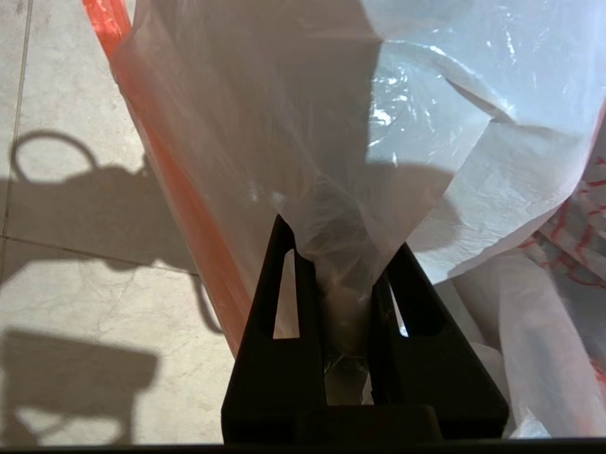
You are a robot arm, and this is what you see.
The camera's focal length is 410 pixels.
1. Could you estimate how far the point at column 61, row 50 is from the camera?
13 inches.
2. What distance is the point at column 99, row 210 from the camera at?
15 inches.
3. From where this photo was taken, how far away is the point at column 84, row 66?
13 inches.
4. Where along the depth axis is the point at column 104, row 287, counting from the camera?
15 inches.
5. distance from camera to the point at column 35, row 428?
17 inches.
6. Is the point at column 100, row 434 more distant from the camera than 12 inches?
Yes.
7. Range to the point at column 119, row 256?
15 inches.
